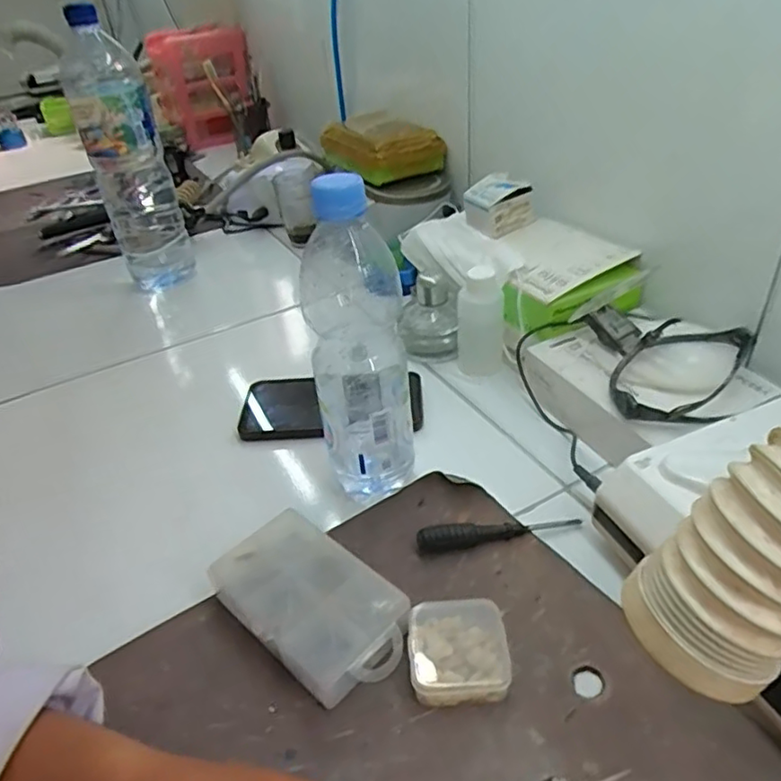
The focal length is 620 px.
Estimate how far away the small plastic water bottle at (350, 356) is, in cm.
43.2
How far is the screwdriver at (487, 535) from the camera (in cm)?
43.0
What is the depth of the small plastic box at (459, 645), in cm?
36.2
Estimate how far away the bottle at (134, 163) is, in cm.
74.4
